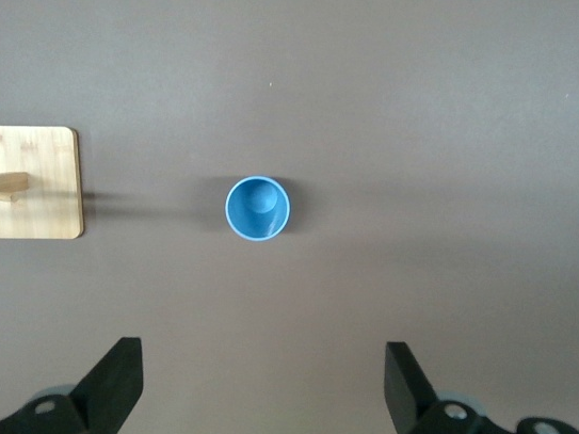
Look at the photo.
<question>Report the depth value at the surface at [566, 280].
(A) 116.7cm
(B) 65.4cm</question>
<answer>(B)</answer>
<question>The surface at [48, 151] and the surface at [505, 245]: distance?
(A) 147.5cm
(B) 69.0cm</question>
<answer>(B)</answer>
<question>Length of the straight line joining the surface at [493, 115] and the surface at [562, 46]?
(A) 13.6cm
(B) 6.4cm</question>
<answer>(A)</answer>
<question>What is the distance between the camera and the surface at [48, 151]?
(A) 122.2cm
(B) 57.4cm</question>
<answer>(B)</answer>
